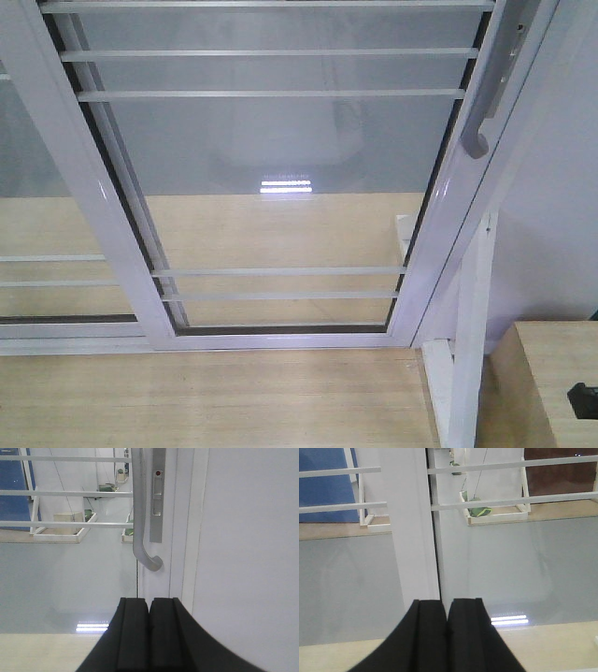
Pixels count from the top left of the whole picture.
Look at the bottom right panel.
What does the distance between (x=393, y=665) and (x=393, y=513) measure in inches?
16.72

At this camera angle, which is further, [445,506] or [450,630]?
[445,506]

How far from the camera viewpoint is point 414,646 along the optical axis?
8.4 centimetres

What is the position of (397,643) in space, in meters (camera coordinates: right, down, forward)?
(-0.016, 0.026, 0.084)

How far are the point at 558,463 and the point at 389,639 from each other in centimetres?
50.5

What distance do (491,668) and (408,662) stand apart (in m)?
0.02

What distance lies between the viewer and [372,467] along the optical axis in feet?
1.70

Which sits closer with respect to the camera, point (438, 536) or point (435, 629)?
point (435, 629)

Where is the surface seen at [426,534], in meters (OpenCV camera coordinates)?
(-0.040, -0.048, 0.495)

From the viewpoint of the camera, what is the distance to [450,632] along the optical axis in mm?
91

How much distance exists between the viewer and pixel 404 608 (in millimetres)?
596

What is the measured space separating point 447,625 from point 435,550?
42.6 cm

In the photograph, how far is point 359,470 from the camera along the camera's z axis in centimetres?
51.8

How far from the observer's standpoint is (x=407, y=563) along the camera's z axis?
524 mm

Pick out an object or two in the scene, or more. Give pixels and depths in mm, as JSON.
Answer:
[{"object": "white upright rail", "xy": [412, 513], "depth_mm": 475}]

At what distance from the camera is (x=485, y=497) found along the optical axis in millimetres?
510

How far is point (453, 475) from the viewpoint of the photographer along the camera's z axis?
0.48 meters
